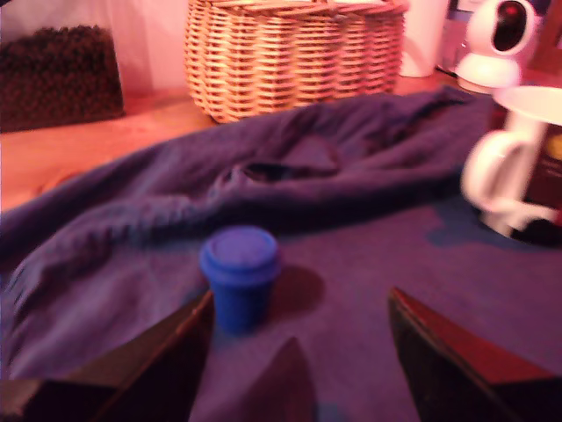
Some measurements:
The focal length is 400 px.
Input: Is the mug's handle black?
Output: No, the handle is white.
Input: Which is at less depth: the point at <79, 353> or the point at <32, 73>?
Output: point at <79, 353>
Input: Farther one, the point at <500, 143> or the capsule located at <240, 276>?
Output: point at <500, 143>
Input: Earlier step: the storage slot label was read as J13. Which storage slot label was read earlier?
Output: The storage slot label was read as J13.
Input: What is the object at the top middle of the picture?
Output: It is a woven wicker basket.
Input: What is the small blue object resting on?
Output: It is resting on a dark purplish-blue cloth.
